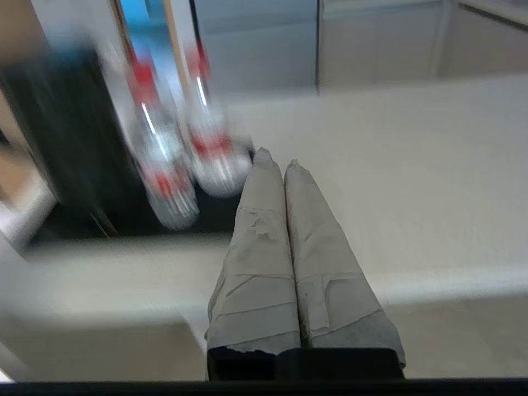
The width of the bottle at pixel (158,146) is 71 mm.
The physical length of the bottle at pixel (158,146) comes to roughly 221 mm.
Measured from the camera, the bottle at pixel (158,146) is 491 mm away.
